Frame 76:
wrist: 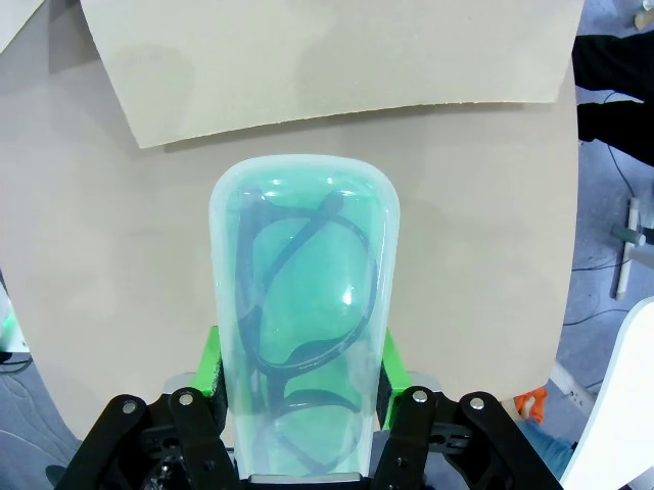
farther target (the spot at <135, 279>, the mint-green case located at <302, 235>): The spot at <135, 279>
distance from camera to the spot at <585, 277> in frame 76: 138.3 cm
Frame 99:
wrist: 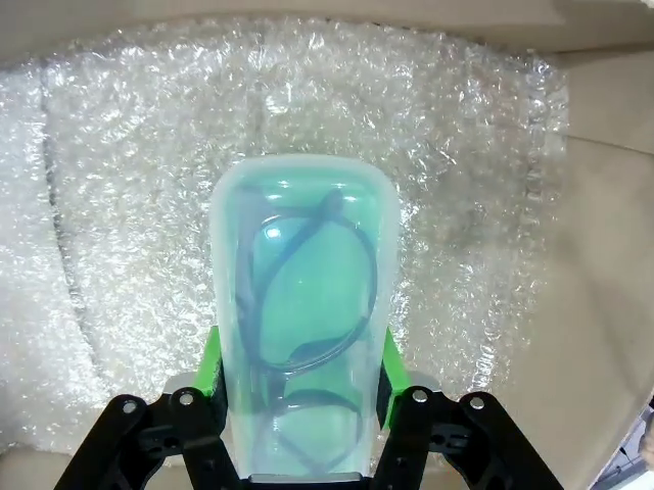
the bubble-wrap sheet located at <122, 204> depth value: 13.7 cm
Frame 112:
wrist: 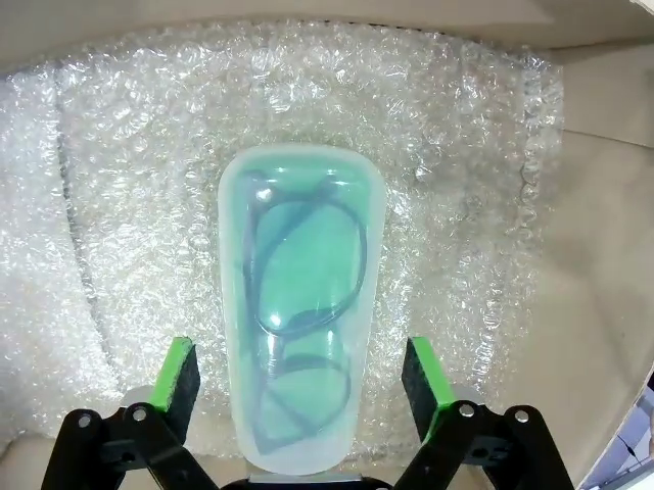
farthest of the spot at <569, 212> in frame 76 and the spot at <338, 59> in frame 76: The spot at <569, 212> in frame 76
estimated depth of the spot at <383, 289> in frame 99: 11.7 cm
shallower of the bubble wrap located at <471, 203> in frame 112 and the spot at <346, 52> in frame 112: The spot at <346, 52> in frame 112
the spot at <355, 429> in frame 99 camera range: 12.4 cm
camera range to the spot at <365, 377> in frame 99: 12.0 cm
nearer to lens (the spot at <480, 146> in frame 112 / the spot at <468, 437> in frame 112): The spot at <468, 437> in frame 112
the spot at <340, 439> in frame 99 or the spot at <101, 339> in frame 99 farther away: The spot at <101, 339> in frame 99
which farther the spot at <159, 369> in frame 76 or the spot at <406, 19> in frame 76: The spot at <159, 369> in frame 76
